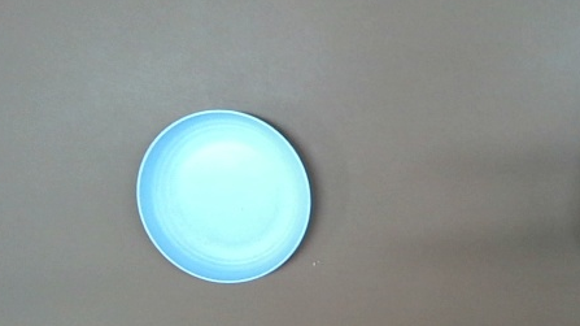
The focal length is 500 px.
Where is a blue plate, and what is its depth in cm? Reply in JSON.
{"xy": [222, 179], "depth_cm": 58.7}
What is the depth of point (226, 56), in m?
0.562
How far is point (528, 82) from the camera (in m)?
0.563
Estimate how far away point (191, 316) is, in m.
0.631
